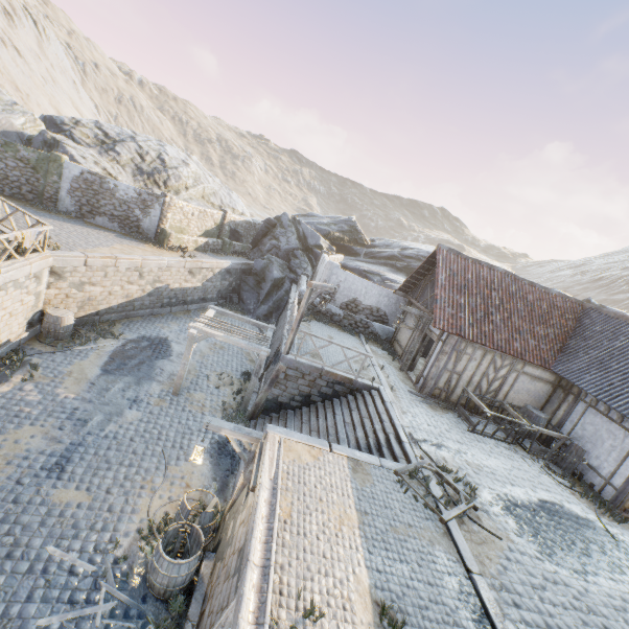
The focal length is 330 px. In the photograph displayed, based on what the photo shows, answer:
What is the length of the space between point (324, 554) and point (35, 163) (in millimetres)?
24581

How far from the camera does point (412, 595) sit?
18.3 feet

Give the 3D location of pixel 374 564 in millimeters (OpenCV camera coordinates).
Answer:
(1054, 4389, 5856)

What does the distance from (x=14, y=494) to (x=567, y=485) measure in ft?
52.8

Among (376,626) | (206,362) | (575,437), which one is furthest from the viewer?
(206,362)

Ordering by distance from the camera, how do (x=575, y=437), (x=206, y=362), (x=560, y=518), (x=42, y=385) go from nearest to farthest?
1. (x=560, y=518)
2. (x=42, y=385)
3. (x=575, y=437)
4. (x=206, y=362)

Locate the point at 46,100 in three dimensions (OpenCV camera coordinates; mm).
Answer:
(-38126, -30417, 47642)

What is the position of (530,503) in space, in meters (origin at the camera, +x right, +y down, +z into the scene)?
(6.09, 5.32, 9.43)

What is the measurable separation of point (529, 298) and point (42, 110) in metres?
60.0

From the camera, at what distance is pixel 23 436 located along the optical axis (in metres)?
9.35

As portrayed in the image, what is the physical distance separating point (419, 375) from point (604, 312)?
873 centimetres

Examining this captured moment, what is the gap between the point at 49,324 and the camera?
1358 centimetres

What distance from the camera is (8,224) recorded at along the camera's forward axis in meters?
15.0

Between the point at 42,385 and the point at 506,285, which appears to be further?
the point at 506,285

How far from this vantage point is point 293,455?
773 cm

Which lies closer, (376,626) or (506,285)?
(376,626)

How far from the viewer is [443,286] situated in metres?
14.0

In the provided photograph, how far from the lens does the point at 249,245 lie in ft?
99.2

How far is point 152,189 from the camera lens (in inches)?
1032

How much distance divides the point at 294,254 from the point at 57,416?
65.2 ft

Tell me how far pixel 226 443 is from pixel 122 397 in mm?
4173

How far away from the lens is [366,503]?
716cm

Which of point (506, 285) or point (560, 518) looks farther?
point (506, 285)
